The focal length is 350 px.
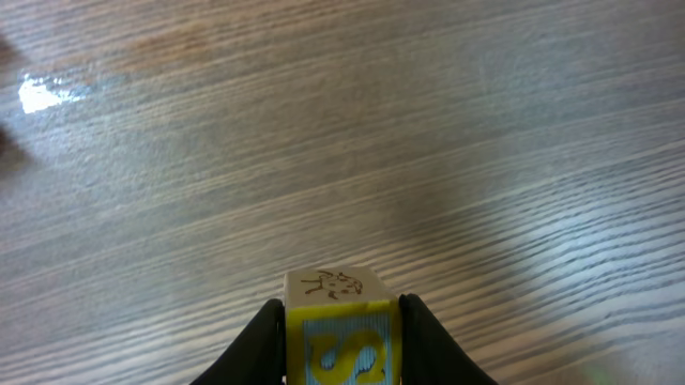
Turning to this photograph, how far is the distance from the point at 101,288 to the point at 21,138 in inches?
3.35

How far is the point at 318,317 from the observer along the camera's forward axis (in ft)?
0.267

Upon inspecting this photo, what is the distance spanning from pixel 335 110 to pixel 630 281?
236mm

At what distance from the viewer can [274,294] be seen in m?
0.204

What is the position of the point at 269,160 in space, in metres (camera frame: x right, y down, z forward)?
(-0.040, -0.017, 0.184)

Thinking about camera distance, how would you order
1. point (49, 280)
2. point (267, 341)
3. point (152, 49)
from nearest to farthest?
point (267, 341) < point (152, 49) < point (49, 280)

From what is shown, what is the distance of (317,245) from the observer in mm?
200

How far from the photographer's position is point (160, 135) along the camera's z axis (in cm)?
17.3

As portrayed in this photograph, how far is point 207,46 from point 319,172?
83 mm

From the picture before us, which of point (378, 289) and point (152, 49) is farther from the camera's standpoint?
point (152, 49)

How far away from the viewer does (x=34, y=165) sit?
0.555ft

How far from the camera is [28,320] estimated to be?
189 mm

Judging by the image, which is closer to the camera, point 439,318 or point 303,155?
point 303,155

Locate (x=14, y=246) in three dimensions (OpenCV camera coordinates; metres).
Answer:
(-0.171, 0.028, 0.178)

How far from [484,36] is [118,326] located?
0.847ft

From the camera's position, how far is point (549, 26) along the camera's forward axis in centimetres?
18.5

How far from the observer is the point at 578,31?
0.617 feet
